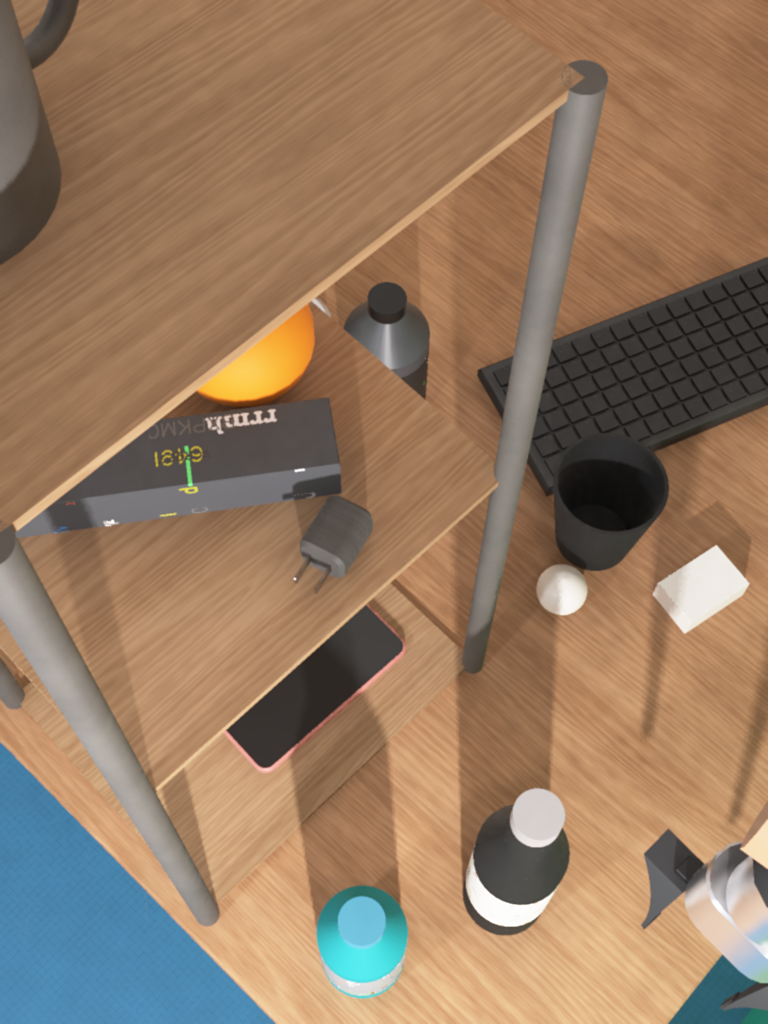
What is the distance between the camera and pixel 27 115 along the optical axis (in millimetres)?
435

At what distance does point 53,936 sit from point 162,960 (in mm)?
155

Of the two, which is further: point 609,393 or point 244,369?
point 609,393

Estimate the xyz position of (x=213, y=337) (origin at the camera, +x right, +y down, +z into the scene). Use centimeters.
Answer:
(-5.7, -5.8, 45.0)

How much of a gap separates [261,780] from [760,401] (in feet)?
1.732

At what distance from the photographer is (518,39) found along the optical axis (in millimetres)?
511

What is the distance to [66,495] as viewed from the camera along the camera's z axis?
2.402 ft

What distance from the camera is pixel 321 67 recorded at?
19.85 inches

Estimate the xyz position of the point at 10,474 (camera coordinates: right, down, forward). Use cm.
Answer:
(-11.8, -1.2, 42.7)

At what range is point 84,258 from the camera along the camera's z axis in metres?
0.464

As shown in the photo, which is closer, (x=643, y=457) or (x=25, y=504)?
(x=25, y=504)

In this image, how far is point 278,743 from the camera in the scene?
1018 mm

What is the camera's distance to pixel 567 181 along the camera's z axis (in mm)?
542

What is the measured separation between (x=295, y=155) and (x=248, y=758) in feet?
2.028

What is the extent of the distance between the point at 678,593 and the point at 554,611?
0.324 ft

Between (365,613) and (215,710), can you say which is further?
(365,613)

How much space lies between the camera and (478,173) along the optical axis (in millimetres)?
1283
